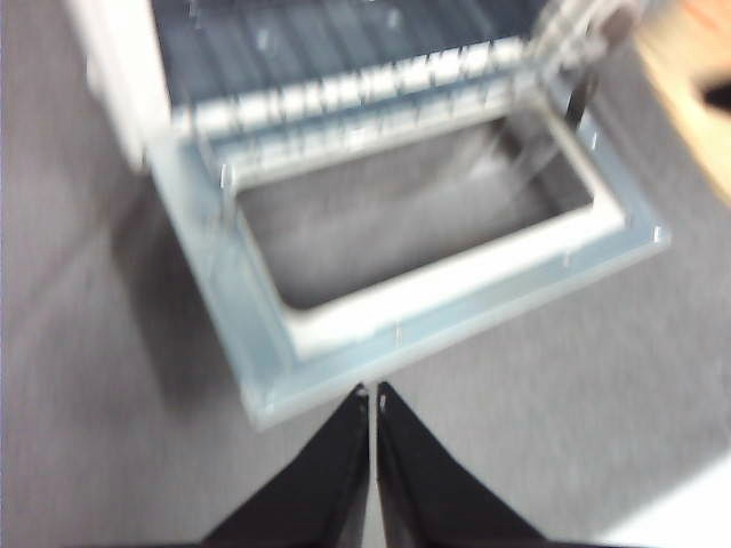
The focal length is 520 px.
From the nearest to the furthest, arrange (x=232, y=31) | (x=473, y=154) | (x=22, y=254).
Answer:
(x=22, y=254), (x=232, y=31), (x=473, y=154)

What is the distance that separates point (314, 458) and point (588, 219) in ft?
1.011

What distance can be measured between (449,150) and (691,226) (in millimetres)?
209

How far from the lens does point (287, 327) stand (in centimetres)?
26.6

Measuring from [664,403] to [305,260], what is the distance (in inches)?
10.18

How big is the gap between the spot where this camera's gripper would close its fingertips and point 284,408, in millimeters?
126

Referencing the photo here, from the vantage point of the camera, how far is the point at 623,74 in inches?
18.52

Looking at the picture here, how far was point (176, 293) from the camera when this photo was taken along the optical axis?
302 mm

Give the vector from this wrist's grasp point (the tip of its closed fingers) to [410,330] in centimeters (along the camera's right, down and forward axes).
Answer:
(2.0, 0.4, 14.9)

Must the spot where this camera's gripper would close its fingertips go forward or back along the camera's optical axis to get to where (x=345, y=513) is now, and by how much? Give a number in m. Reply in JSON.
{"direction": "back", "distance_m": 0.055}

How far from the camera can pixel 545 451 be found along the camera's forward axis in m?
0.320

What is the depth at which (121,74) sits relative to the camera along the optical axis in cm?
23.4

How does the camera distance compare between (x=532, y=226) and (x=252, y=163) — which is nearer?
(x=252, y=163)

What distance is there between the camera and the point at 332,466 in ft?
0.269

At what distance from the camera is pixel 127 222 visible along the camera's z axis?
0.311 m

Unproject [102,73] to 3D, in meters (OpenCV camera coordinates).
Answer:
(-0.121, -0.090, 0.233)

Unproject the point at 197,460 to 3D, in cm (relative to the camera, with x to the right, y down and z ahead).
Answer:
(-9.3, 9.7, 27.2)

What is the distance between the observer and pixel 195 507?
26.4cm

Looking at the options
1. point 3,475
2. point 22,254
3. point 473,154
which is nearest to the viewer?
point 3,475

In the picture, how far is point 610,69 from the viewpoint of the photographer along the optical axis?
46.9 centimetres

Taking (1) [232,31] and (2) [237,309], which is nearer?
(2) [237,309]

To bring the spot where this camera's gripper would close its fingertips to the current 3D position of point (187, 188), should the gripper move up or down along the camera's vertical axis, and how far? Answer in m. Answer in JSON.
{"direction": "up", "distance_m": 0.074}

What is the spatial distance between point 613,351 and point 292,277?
224mm

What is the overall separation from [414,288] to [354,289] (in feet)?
0.161

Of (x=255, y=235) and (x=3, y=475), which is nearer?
(x=3, y=475)

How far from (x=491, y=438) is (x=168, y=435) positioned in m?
0.184

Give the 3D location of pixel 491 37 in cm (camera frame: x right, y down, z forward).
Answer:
(8.5, -17.3, 38.0)
